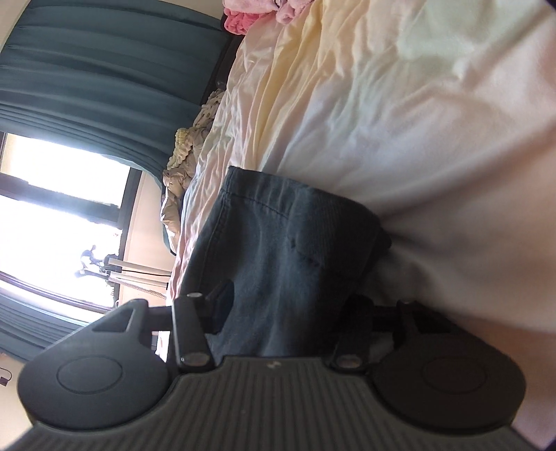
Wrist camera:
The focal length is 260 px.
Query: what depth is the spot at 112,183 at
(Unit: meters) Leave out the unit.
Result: 1.59
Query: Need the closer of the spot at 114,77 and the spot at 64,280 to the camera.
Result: spot at 114,77
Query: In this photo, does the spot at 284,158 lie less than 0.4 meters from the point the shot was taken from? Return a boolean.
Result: True
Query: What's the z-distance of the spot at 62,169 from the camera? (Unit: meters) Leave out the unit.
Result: 1.40
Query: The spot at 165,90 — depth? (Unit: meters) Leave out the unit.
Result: 1.40
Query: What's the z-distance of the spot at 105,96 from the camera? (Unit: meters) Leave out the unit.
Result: 1.24
